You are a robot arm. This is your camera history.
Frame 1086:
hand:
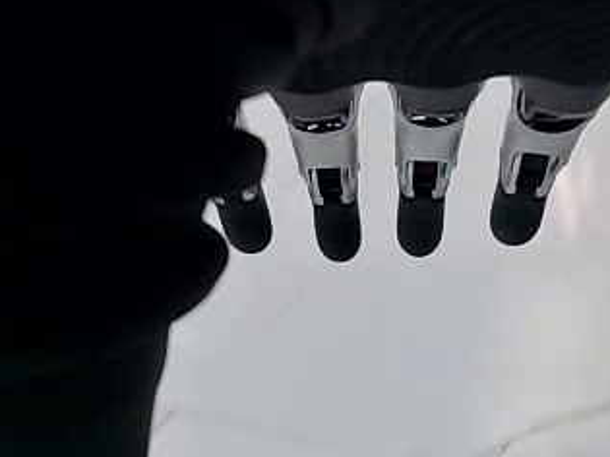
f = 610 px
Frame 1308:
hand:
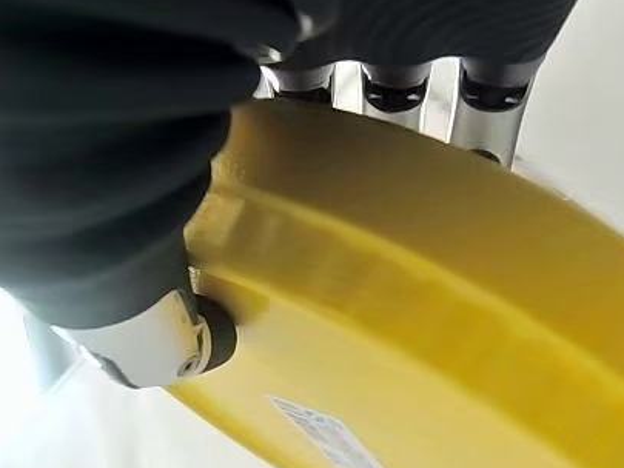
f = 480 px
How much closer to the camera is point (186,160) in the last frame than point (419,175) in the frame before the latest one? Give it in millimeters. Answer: 90 millimetres
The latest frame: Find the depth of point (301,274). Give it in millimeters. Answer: 90 millimetres
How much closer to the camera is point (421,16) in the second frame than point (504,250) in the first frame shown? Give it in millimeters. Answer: 559 millimetres
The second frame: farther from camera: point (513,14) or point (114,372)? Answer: Point (114,372)
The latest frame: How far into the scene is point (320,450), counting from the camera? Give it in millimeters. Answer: 189 millimetres
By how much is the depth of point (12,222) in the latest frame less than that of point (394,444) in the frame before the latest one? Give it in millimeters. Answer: 557 millimetres
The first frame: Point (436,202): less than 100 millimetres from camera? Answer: No
